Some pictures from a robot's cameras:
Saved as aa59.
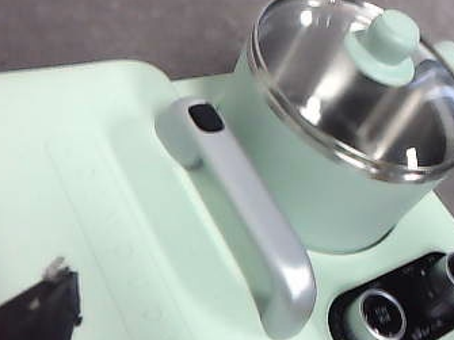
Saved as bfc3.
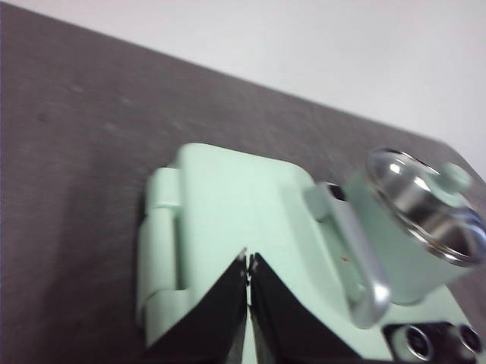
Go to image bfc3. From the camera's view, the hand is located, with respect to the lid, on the left.
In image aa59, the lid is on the right.
